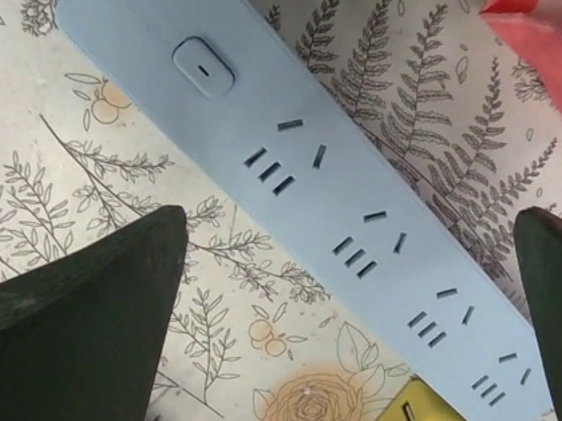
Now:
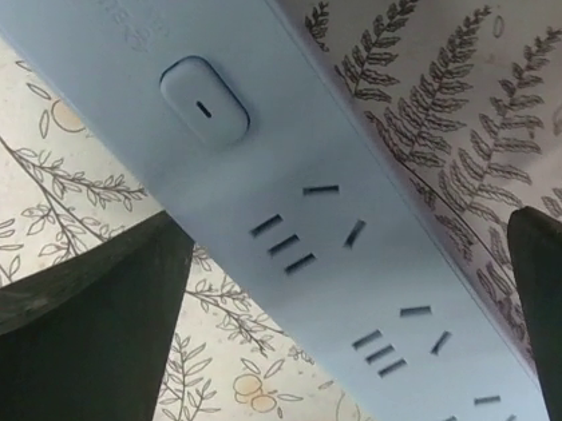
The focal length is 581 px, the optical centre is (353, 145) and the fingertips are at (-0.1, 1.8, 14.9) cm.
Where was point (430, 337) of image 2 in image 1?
[391, 238]
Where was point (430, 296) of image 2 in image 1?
[384, 202]
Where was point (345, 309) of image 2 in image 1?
[322, 218]
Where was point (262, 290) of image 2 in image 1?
[260, 210]
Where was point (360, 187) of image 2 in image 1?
[318, 121]
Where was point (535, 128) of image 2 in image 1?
[444, 80]
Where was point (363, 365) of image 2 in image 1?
[344, 269]
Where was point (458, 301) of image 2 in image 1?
[407, 206]
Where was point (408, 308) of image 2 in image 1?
[369, 214]
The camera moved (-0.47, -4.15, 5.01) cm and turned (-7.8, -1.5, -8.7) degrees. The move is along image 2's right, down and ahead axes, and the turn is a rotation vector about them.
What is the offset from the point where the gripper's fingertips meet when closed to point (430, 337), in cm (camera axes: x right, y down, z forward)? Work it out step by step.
Match in image 1: (391, 238)
Lens distortion: small
Corrected for the turn = (391, 238) rotated by (7.8, 1.5, 8.7) degrees = (397, 164)
Parallax in y = 164 - 337 = -173 px
Pixels from centre = 164 - 145 = 19 px
Depth = (focal length * move down - pixels from centre * move ahead) / parallax = (581 * (-4.15) - 19 * 5.01) / (-173) = (-2411.15 - 95.19) / (-173) = -2506.34 / (-173) = 14.5 cm
Right of the camera = (x - centre x) * depth / focal length = (430 - 353) * 14.5 / 581 = 1.9 cm
Down from the camera = (y - centre y) * depth / focal length = (337 - 145) * 14.5 / 581 = 4.8 cm
From the fingertips = (right, down, depth) - fingertips = (1.9, 4.8, 14.5) - (-0.1, 1.8, 14.9) = (2.0, 3.0, -0.4) cm
Would the fingertips close on that exact spot? maybe
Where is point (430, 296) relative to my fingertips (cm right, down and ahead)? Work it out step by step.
Match in image 1: (384, 202)
Lens distortion: small
Corrected for the turn = (384, 202) rotated by (7.8, 1.5, 8.7) degrees = (396, 128)
Parallax in y = 128 - 296 = -168 px
Pixels from centre = 128 - 145 = -17 px
Depth = (focal length * move down - pixels from centre * move ahead) / parallax = (581 * (-4.15) - (-17) * 5.01) / (-168) = (-2411.15 - (-85.17)) / (-168) = -2325.98 / (-168) = 13.8 cm
Right of the camera = (x - centre x) * depth / focal length = (430 - 353) * 13.8 / 581 = 1.8 cm
Down from the camera = (y - centre y) * depth / focal length = (296 - 145) * 13.8 / 581 = 3.6 cm
From the fingertips = (right, down, depth) - fingertips = (1.8, 3.6, 13.8) - (-0.1, 1.8, 14.9) = (1.9, 1.8, -1.1) cm
Would the fingertips close on that exact spot? yes
